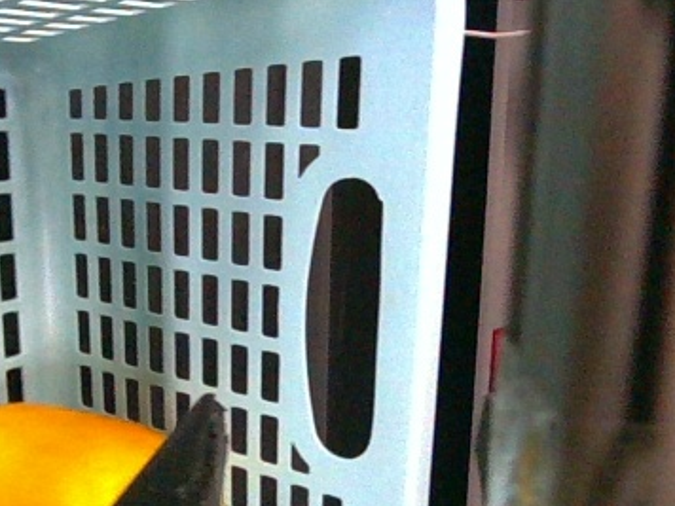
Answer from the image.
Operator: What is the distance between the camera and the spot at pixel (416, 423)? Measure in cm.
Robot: ~27.1 cm
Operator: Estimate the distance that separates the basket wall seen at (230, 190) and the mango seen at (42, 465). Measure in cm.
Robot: ~13.2 cm
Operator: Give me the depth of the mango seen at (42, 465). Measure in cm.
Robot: ~28.8 cm
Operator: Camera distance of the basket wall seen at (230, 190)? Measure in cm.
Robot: ~29.2 cm
